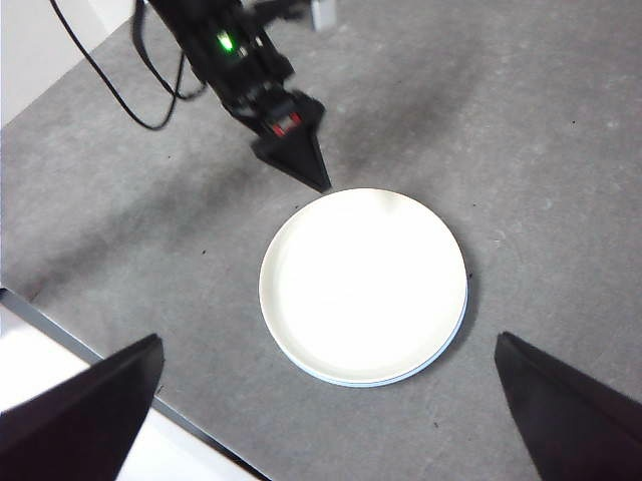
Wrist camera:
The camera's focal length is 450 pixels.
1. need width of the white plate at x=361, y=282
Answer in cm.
Approx. 20.7 cm
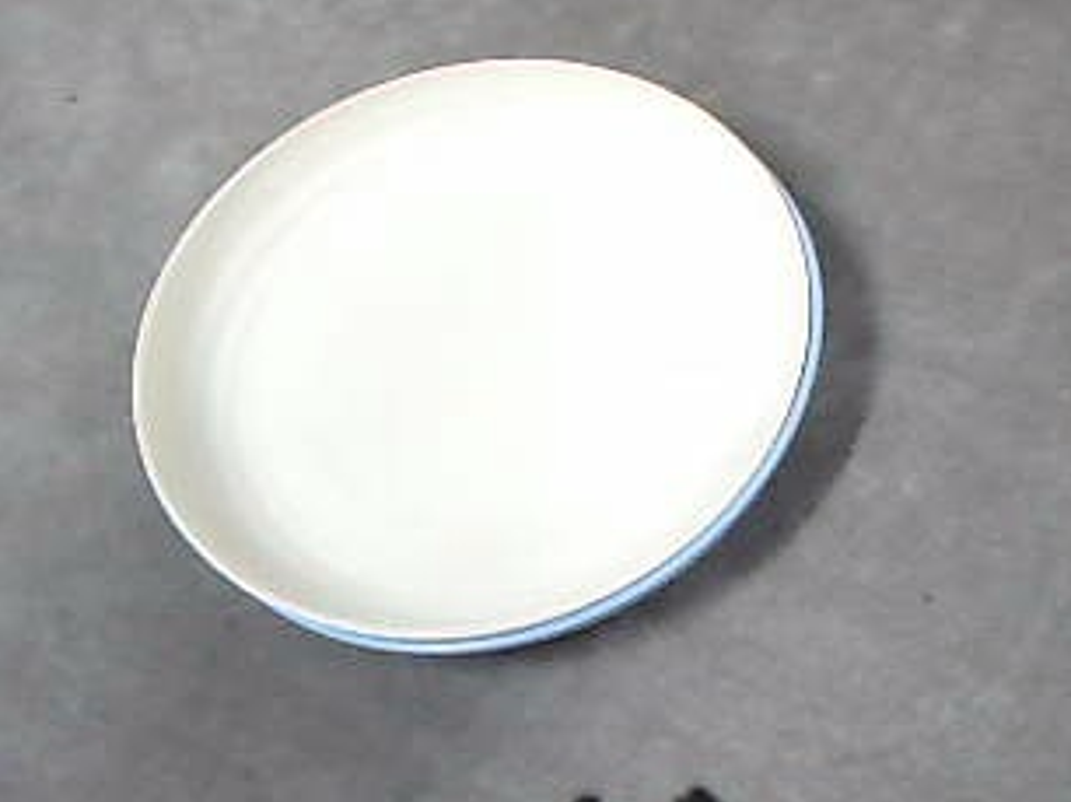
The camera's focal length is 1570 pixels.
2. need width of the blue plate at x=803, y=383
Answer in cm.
Approx. 20.3 cm
